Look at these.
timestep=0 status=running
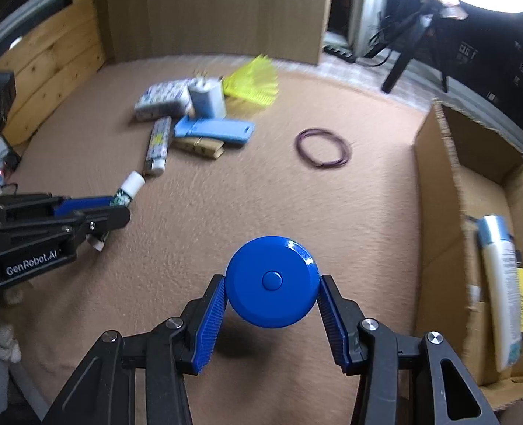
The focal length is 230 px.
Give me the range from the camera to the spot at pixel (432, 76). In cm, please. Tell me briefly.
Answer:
30 cm from the camera.
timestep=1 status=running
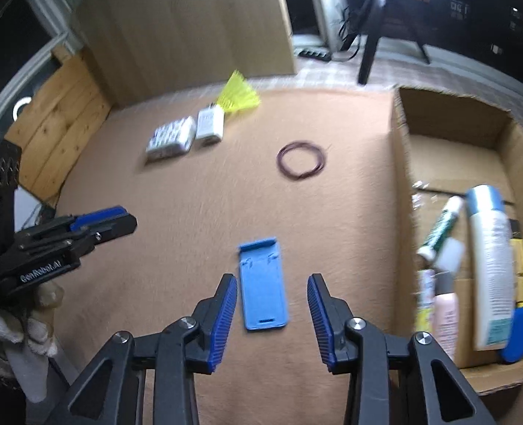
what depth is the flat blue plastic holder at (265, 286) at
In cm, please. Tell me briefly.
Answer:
Looks like 19 cm.
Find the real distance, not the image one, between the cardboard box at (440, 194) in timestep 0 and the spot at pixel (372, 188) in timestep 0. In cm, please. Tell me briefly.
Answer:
Around 6 cm, point to point.
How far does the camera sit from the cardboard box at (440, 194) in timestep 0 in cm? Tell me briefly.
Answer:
Looks like 14 cm.
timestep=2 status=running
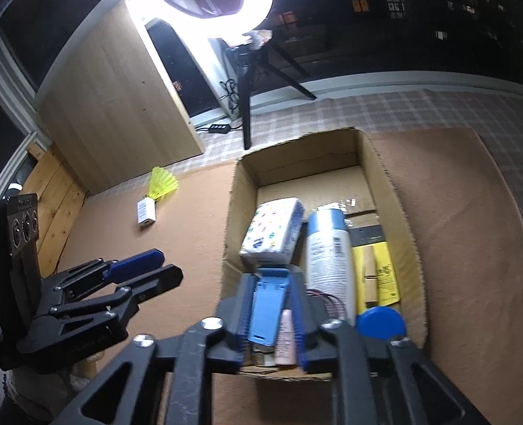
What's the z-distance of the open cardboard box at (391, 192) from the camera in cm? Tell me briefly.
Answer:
I'd say 19 cm.
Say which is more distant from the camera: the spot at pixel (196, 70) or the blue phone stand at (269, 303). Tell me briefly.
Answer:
I think the spot at pixel (196, 70).
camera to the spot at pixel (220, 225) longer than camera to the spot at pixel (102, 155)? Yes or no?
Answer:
no
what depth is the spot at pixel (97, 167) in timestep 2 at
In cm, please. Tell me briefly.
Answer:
Roughly 58 cm from the viewpoint.
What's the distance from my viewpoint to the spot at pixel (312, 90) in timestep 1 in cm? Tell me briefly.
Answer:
Estimated at 30 cm.
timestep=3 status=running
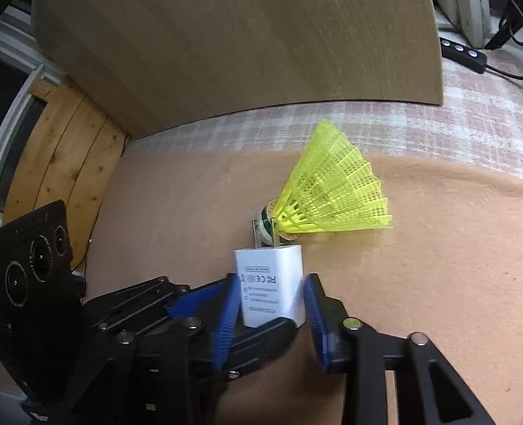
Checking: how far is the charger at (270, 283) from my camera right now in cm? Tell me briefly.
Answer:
It's 11 cm away.
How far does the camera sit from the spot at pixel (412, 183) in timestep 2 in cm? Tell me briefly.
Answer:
The depth is 25 cm.
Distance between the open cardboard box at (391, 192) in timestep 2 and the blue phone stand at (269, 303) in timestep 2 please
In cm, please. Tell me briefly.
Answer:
Best guess: 16 cm.
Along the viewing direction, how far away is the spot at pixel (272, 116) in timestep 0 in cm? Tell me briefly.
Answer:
24 cm or so.
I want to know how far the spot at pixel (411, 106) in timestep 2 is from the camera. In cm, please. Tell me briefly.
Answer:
33 cm or so.
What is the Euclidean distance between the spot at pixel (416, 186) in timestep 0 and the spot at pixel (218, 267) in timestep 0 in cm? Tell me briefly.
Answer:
approx 19 cm
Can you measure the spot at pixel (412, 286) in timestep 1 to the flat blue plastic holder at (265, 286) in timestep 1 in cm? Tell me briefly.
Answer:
Looks like 12 cm.
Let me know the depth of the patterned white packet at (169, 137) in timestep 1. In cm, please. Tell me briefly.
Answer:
The camera is 30 cm from the patterned white packet at (169, 137) in timestep 1.
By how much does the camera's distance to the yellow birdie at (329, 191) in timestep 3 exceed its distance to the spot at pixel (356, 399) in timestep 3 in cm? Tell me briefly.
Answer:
It's 7 cm farther away.
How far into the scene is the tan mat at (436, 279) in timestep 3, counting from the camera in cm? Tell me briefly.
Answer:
Roughly 9 cm from the viewpoint.
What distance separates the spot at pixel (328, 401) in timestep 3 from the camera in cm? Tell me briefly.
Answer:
Maybe 9 cm.
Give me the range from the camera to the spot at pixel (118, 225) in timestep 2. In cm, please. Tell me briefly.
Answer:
It's about 48 cm away.
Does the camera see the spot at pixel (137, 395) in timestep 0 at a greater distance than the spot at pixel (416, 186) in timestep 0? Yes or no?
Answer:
no
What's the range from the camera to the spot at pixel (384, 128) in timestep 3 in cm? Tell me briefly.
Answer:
Somewhere near 14 cm.
